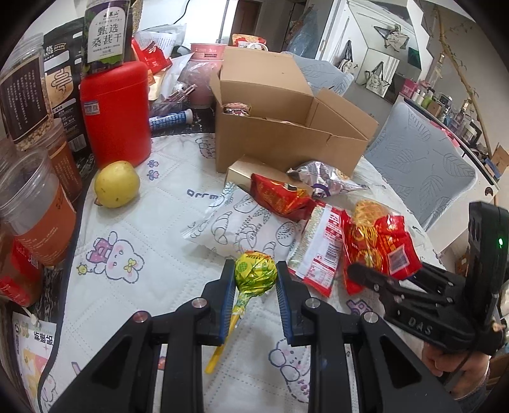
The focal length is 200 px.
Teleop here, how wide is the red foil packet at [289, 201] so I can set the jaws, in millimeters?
30
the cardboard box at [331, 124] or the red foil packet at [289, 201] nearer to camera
red foil packet
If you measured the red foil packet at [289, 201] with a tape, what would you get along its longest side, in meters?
0.063
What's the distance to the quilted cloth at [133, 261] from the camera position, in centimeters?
16.2
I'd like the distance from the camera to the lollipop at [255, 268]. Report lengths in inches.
4.1
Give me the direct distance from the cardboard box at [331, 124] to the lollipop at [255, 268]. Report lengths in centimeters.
37.3
